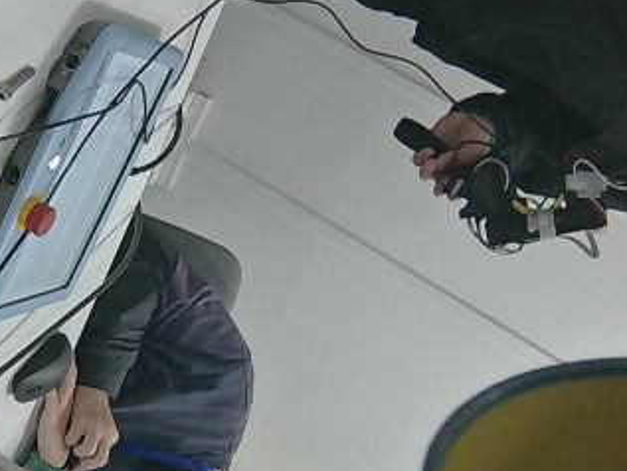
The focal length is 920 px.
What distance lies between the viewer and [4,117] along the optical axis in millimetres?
715

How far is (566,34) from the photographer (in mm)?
1261

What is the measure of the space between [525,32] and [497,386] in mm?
1165

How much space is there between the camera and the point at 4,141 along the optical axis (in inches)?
29.06

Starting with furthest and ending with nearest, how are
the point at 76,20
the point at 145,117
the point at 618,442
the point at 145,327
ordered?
the point at 145,327, the point at 145,117, the point at 76,20, the point at 618,442

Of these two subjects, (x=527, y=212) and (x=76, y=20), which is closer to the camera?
(x=76, y=20)

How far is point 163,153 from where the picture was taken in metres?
1.125

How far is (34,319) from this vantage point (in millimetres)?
982

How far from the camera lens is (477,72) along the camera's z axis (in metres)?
1.400

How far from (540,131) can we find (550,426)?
1206mm

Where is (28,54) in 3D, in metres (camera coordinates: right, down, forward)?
(-0.220, -0.141, 0.697)

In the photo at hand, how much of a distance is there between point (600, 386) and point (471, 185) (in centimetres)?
89.7

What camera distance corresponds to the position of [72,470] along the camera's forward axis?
1305 mm

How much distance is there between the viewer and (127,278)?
4.439 ft

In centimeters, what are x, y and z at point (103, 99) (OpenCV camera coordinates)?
(-18.6, -12.1, 80.5)

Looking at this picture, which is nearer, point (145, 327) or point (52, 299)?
point (52, 299)

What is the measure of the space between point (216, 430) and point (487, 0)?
0.746m

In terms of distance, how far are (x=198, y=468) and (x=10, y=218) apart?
0.799m

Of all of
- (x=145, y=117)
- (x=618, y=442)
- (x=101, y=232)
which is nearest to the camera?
(x=618, y=442)

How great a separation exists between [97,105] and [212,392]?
2.299 ft

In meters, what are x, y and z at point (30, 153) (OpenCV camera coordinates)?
(-0.234, -0.069, 0.743)

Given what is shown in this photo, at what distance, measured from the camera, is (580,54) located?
4.173ft
